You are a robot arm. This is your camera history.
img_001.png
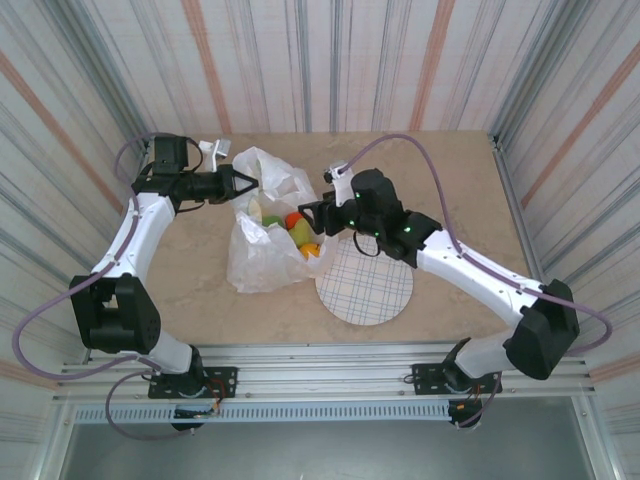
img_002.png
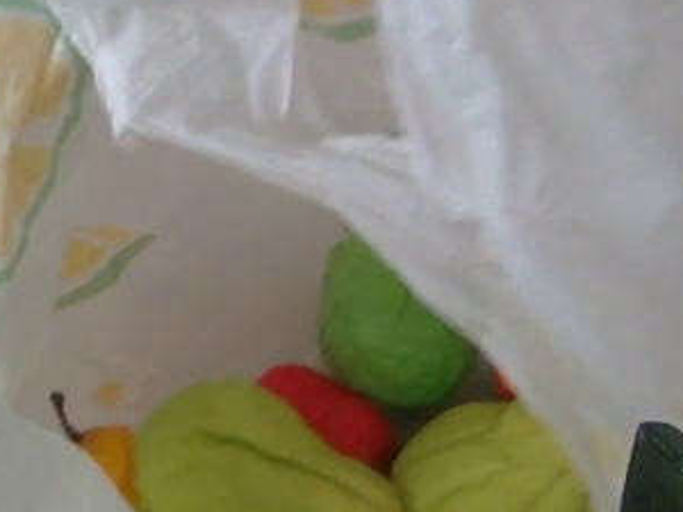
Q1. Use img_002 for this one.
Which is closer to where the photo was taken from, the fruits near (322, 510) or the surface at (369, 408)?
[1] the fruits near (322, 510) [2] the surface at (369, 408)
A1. 1

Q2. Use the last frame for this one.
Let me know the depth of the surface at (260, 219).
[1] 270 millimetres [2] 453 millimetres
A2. 2

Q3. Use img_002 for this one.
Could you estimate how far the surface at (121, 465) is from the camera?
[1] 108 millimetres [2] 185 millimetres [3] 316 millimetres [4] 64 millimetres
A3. 3

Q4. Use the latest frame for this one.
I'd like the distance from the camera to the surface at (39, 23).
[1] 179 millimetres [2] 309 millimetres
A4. 1

